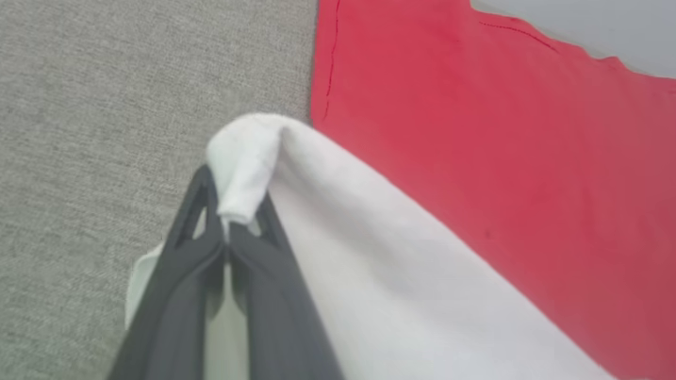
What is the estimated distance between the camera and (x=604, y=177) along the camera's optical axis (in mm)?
283

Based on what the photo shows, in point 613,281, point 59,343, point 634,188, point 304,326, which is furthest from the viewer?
point 634,188

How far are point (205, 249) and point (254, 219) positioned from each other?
0.012 meters

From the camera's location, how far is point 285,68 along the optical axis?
0.223m

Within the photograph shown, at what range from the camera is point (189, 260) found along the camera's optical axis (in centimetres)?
7.4

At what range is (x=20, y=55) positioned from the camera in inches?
6.41

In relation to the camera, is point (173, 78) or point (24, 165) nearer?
point (24, 165)

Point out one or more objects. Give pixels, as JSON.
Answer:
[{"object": "white sleeve", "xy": [403, 308]}]

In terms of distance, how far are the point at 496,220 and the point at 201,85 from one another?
0.471 feet

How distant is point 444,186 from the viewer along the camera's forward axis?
0.723ft

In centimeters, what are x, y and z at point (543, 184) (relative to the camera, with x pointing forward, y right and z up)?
(25.4, 10.1, 0.4)

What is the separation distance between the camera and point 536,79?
327 mm

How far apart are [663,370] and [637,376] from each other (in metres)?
0.017

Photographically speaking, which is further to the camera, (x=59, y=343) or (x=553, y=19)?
(x=553, y=19)

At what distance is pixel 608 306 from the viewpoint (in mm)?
223

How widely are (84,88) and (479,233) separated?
175 mm

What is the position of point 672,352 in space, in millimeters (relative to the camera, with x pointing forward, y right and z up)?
(225, 139, -68)

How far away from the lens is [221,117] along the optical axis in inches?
7.40
